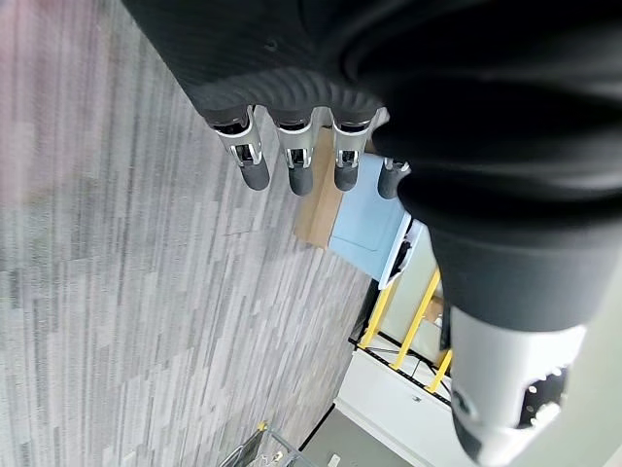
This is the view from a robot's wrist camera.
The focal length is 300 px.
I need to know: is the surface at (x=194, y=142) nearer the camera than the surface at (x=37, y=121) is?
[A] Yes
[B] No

B

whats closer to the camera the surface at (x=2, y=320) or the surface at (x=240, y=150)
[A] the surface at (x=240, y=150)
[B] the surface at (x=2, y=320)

A

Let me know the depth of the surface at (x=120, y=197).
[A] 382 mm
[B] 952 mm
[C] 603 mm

C

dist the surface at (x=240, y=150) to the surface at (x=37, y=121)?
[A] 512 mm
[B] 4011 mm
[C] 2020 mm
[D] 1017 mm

A

